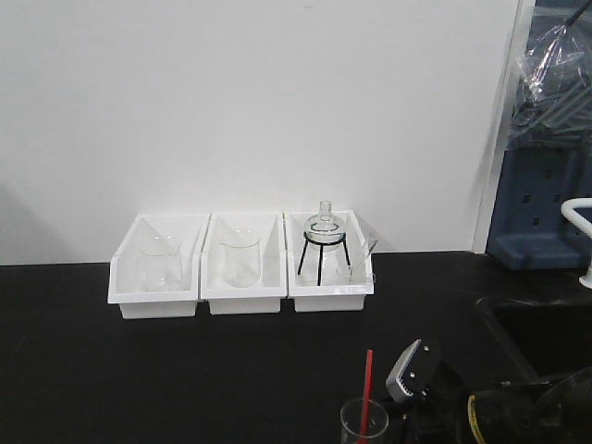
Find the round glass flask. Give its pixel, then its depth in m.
(326, 233), 0.902 m
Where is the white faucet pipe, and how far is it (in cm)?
(568, 208), 83.9 cm
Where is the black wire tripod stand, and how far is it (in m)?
(323, 242), 0.868 m
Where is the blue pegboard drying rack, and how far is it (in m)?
(548, 166), 0.966 m
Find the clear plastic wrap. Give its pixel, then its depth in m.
(554, 97), 0.857 m
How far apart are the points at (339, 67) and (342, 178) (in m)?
0.227
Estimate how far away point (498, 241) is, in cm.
102.1
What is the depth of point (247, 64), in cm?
87.3
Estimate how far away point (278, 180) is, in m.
0.975
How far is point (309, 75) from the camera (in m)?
0.888
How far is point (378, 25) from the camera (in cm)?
86.1
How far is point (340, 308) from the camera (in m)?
0.854
